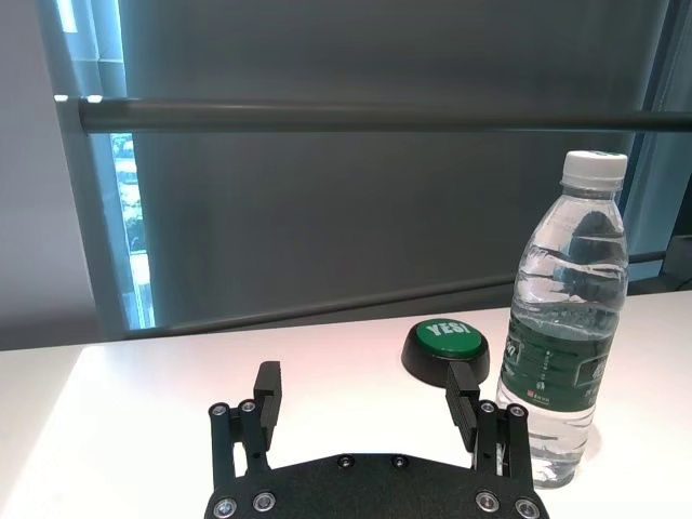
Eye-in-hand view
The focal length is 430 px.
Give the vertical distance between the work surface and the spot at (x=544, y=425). 5.4 cm
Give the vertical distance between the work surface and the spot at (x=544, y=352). 10.8 cm
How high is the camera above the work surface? 25.0 cm
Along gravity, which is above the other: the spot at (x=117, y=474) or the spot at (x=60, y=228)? the spot at (x=60, y=228)
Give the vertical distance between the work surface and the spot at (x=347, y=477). 16.5 cm
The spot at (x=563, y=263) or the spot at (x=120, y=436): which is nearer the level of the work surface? the spot at (x=120, y=436)
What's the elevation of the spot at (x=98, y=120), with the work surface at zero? 22.1 cm
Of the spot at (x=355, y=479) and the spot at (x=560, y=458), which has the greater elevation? the spot at (x=355, y=479)
